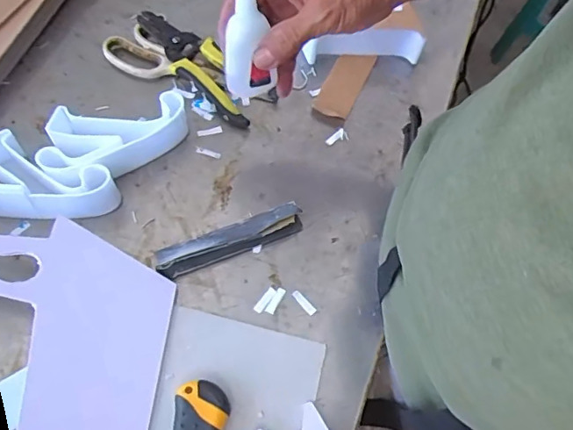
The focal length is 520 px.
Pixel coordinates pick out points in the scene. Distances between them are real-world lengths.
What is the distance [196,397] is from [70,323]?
11.7 cm

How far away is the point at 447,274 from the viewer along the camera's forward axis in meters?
0.285

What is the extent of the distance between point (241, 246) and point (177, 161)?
11.6 cm

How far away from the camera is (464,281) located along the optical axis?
27.4 centimetres

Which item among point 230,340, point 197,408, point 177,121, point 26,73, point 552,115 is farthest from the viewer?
point 26,73

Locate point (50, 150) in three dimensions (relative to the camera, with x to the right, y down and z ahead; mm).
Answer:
(-208, -57, 463)

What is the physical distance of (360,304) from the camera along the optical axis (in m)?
0.457

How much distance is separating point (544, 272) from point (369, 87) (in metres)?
0.378

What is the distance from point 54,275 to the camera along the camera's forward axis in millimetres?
427

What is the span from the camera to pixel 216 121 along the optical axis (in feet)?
1.766

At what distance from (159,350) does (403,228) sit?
218mm

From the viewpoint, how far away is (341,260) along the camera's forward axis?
479 millimetres

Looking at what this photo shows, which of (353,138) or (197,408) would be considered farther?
(353,138)

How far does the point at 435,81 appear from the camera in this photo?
58.2cm

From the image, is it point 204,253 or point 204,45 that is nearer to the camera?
point 204,253

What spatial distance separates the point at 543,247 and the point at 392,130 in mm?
329

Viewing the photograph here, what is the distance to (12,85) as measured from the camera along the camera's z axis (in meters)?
0.541

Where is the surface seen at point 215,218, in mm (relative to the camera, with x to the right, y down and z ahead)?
(-66, 4, 486)

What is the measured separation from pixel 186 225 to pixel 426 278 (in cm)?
24.7

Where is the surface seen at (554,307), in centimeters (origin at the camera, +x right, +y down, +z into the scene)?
(11.9, 4.1, 23.1)

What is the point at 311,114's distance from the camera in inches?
21.59

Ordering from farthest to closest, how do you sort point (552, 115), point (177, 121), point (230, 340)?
point (177, 121)
point (230, 340)
point (552, 115)

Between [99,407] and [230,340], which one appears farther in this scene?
[230,340]
